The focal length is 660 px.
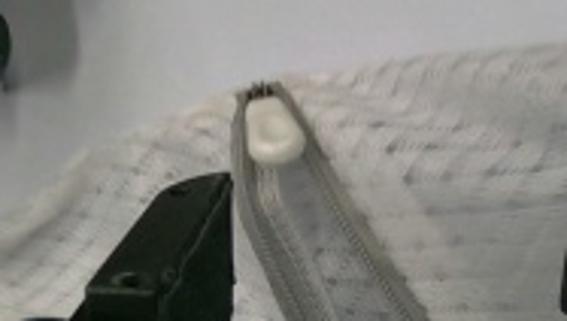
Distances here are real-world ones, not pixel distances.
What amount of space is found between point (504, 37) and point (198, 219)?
0.115 metres

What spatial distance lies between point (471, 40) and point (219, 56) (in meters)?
0.068

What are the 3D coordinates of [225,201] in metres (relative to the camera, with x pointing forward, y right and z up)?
(0.096, -0.008, -0.006)

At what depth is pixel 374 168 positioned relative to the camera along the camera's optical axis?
0.147m

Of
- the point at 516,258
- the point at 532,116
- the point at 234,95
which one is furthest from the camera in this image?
the point at 234,95

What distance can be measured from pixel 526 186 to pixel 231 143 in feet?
0.221

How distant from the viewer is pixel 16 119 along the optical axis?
0.608ft

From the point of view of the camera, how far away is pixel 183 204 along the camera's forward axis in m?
0.092

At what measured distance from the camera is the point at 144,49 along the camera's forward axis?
0.191 meters

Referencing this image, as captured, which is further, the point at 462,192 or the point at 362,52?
the point at 362,52

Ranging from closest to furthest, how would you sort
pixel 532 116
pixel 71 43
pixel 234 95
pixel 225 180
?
pixel 225 180, pixel 532 116, pixel 234 95, pixel 71 43

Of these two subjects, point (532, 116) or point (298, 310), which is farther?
point (532, 116)

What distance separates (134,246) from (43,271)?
0.272 feet

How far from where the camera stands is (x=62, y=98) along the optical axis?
187mm

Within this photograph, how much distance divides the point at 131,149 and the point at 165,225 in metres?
0.086

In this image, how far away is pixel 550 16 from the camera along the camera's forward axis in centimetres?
17.0

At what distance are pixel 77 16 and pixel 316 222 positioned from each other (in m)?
0.109

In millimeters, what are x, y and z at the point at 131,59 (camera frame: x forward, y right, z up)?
(190, -42, 28)

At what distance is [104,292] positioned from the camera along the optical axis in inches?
2.71

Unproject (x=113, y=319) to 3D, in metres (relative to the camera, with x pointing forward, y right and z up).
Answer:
(0.069, -0.017, -0.016)

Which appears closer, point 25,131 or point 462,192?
point 462,192

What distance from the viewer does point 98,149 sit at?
0.566ft

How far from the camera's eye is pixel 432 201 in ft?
0.452
